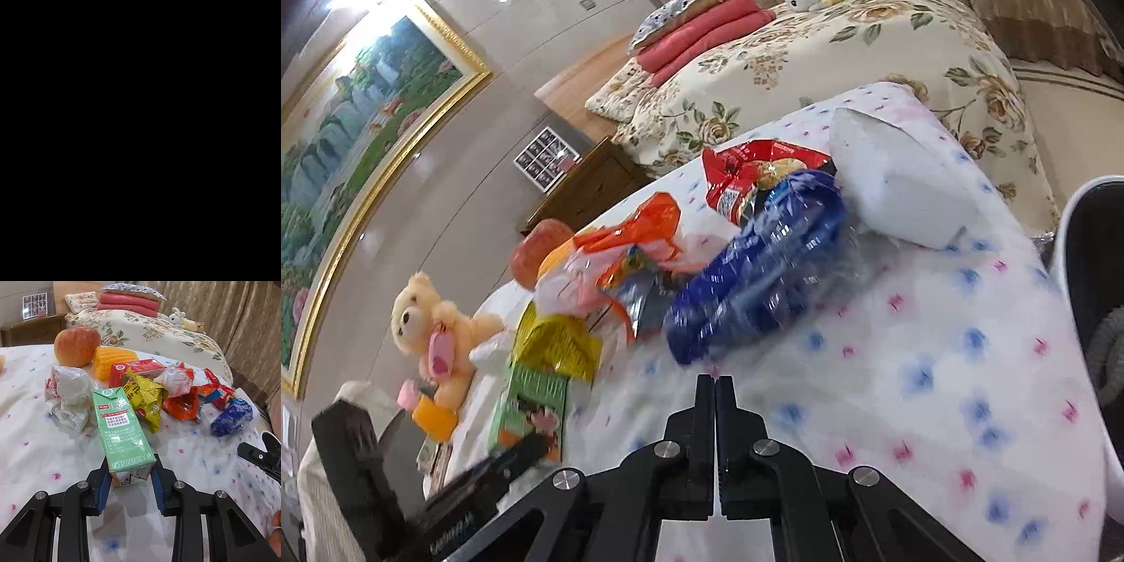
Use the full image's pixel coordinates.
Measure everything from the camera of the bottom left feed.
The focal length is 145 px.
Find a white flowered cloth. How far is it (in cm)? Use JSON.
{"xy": [8, 432], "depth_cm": 13.0}
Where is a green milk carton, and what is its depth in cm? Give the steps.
Position in the image: (118, 427)
Edges: (100, 433), (140, 424)
Apparent span = sqrt((140 - 100)**2 + (433 - 424)**2) = 41 px
Actual span ~ 3.1 cm
Depth = focal length * actual span / apparent span = 145 * 3.1 / 41 = 11.0 cm
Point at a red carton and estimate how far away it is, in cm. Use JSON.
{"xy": [137, 368], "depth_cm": 18.9}
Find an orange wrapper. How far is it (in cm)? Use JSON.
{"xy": [181, 405], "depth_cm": 19.1}
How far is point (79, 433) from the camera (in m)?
0.152
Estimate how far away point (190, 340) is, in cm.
77.0
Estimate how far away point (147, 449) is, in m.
0.098
